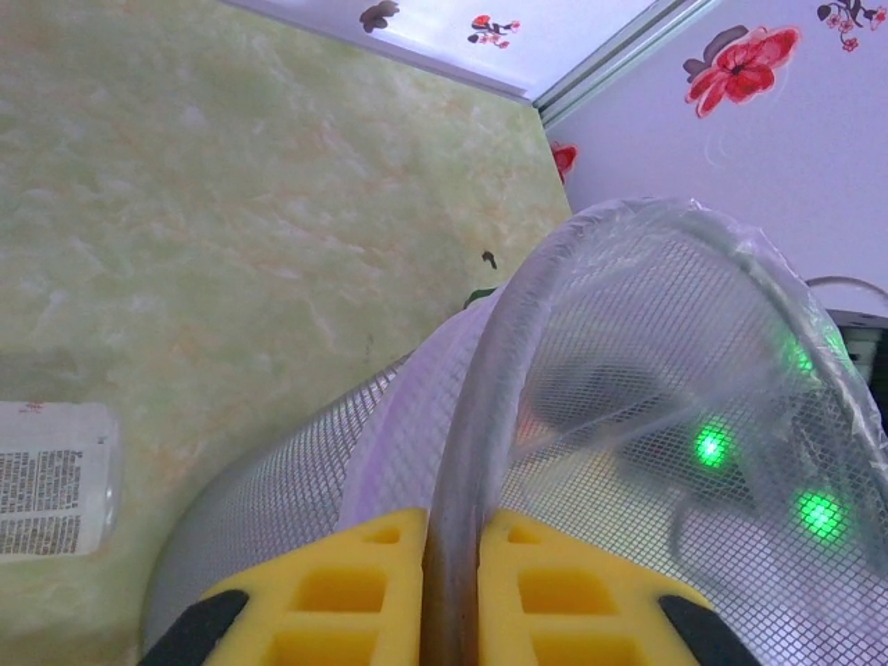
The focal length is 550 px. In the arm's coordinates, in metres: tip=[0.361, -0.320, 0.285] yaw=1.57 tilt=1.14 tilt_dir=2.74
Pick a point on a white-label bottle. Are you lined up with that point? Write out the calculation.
White-label bottle: pixel (49, 477)
Going straight down, the gripper lands at: (450, 502)
Offset right in the picture ≈ -0.046 m
Offset up in the picture ≈ 0.029 m
Picture right, in the arm's axes = (cos(yaw), sin(yaw)) = (cos(1.57), sin(1.57)) = (0.001, 1.000)
Picture up, in the arm's axes = (-sin(yaw), cos(yaw)) = (-1.000, 0.001)
Move = offset right · picture right + offset up · picture up = -0.046 · (0.001, 1.000) + 0.029 · (-1.000, 0.001) = (-0.029, -0.046) m
Goal = tip + move = (0.361, -0.320) + (-0.029, -0.046) = (0.332, -0.366) m
Distance to move = √((-0.029)² + (-0.046)²) = 0.054 m
Lined up (within 0.02 m)? 0.054 ≥ 0.02, so no
